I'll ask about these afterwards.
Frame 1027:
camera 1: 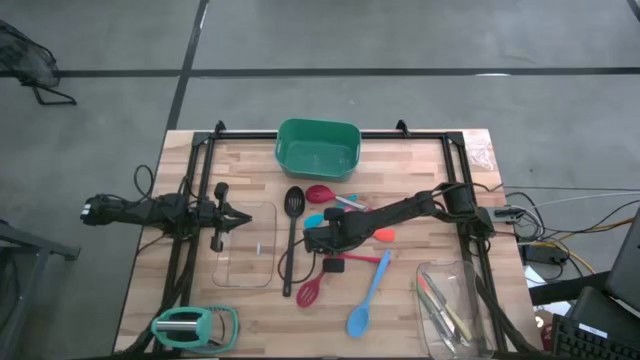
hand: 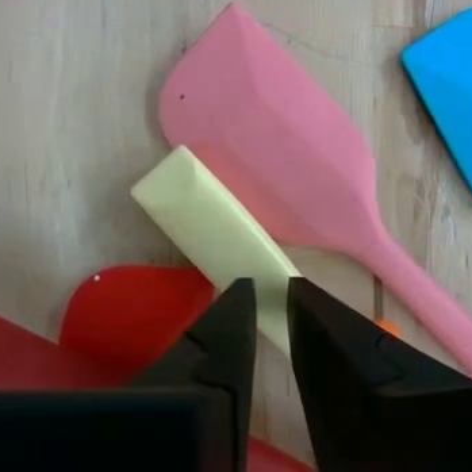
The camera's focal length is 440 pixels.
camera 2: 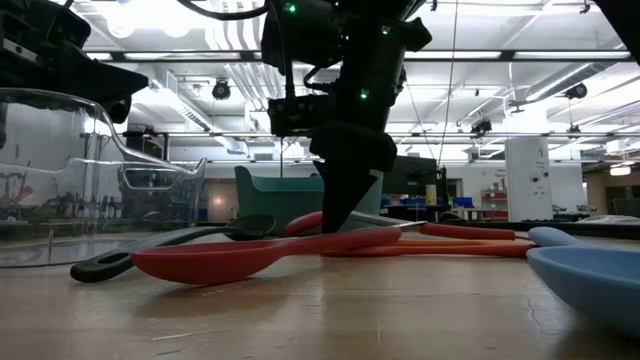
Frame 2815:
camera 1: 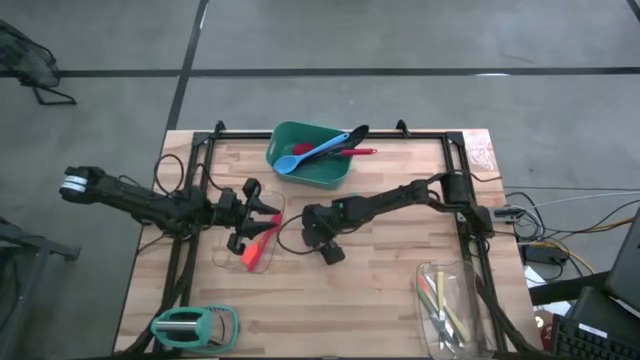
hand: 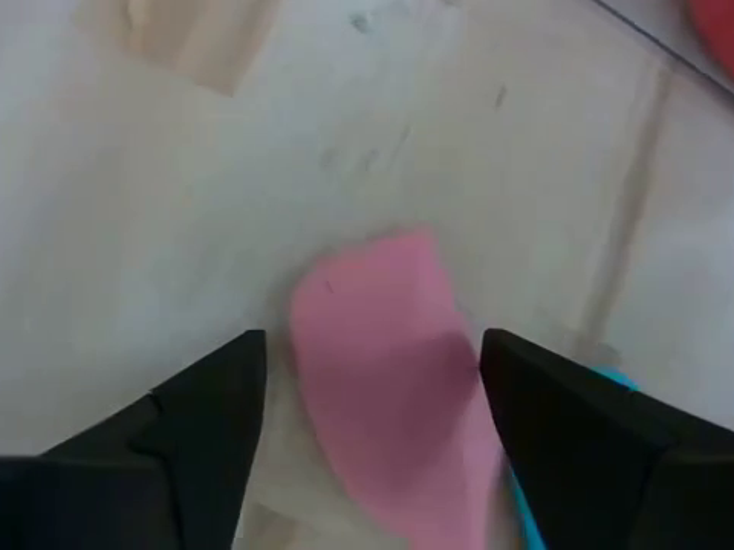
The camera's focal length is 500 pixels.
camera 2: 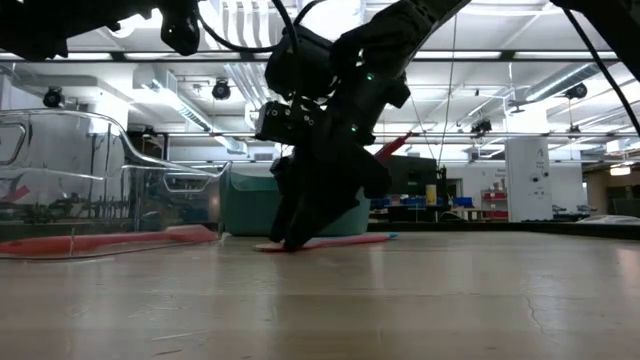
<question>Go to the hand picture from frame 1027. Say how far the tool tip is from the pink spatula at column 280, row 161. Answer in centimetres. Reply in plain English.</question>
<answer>The fingertips are 3.5 centimetres from the pink spatula at column 280, row 161.</answer>
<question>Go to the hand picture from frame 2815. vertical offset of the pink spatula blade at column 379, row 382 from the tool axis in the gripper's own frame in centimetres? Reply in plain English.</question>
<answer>Looks like 0.5 centimetres down.</answer>
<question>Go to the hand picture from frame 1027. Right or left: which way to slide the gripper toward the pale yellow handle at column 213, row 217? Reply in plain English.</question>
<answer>It's left for the pale yellow handle at column 213, row 217.</answer>
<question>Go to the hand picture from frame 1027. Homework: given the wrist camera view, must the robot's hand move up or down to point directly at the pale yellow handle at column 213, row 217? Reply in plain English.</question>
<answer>It's up.</answer>
